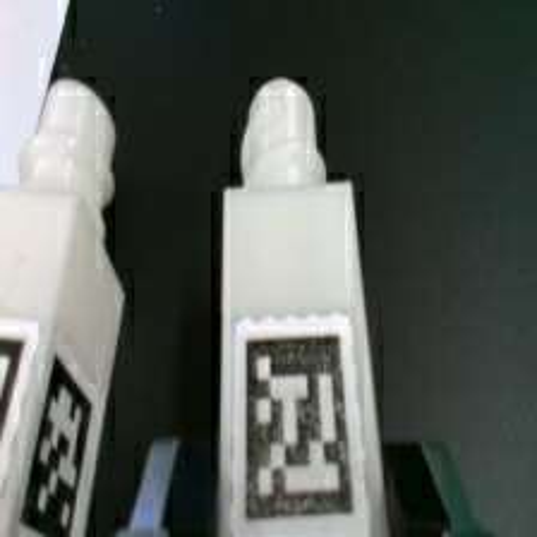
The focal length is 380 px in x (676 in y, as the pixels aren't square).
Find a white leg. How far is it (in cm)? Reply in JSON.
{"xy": [296, 288], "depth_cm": 8.2}
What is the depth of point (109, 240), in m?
0.12
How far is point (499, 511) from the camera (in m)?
0.10
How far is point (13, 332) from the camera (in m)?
0.08
